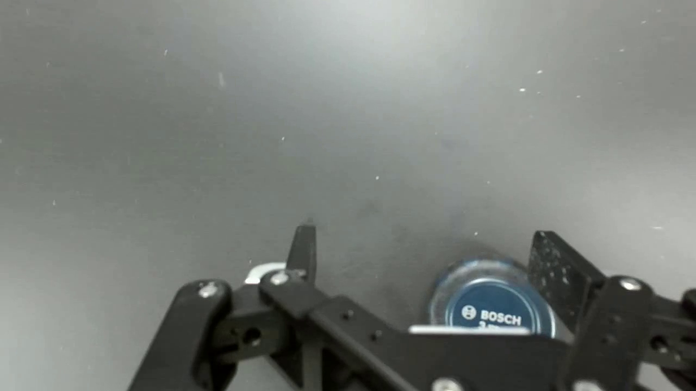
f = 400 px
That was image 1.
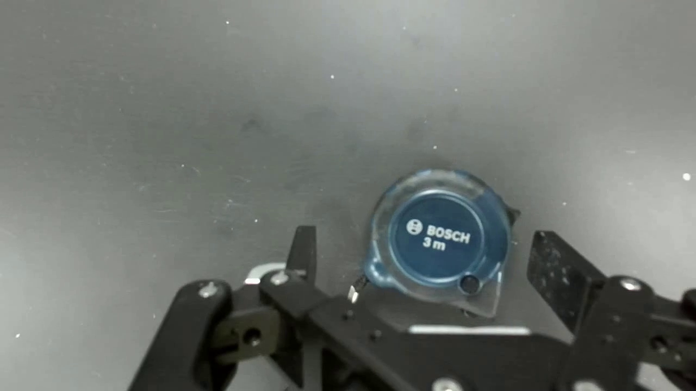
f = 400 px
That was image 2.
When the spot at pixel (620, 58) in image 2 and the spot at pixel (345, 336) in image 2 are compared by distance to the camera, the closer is the spot at pixel (345, 336) in image 2.
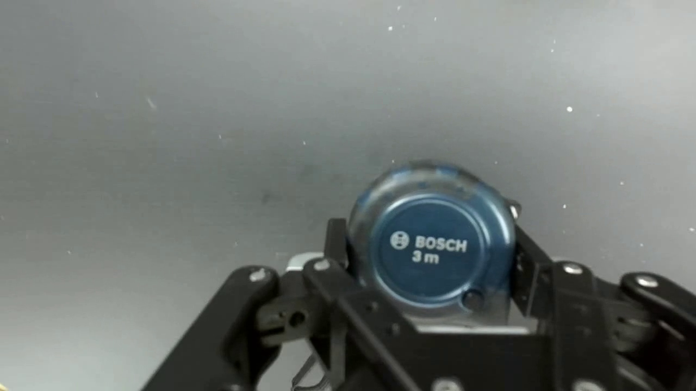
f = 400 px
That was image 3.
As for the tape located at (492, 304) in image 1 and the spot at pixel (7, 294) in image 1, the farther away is the spot at pixel (7, 294) in image 1.
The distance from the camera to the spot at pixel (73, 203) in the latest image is 35.5 cm.
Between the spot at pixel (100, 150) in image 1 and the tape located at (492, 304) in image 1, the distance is 29.2 cm.
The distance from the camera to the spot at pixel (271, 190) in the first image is 26.2 cm.
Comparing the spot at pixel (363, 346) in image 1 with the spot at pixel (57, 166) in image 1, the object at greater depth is the spot at pixel (57, 166) in image 1.
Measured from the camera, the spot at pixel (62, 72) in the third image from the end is 31.6 cm away.
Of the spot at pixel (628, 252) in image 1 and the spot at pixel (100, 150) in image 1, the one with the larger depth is the spot at pixel (100, 150) in image 1.
